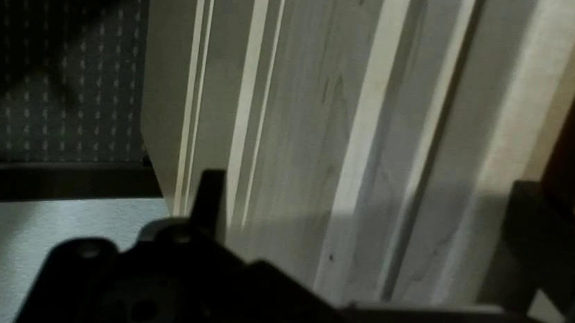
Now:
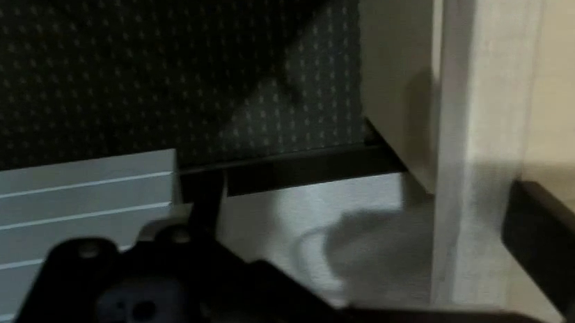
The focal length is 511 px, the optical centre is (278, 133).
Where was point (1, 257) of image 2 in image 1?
out of view
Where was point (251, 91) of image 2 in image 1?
[15, 84]
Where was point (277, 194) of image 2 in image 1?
[24, 207]
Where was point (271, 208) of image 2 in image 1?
[12, 222]
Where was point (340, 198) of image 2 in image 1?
[97, 218]
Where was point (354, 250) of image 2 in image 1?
hidden
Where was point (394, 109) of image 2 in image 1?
[159, 128]
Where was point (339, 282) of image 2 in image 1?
hidden
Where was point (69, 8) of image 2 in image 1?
out of view
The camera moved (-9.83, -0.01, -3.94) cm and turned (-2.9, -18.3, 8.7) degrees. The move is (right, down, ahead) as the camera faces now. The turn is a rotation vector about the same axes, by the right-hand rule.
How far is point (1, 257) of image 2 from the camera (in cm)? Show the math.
In image 1: out of view, so can't triangulate
Depth by eye: about 52.6 cm
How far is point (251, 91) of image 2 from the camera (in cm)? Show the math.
In image 1: (15, 84)
Lens distortion: small
With the camera's turn undone = (15, 84) rotated by (2.9, 18.3, -8.7) degrees = (191, 89)
Shift in x = 191 - 251 = -60 px
Pixels from centre = 191 - 278 = -87 px
Depth = (focal length * move right - pixels from centre * move ahead) / shift = (511 * (-9.83) - (-87) * (-3.94)) / (-60) = (-5023.13 - 342.78) / (-60) = -5365.91 / (-60) = 89.4 cm
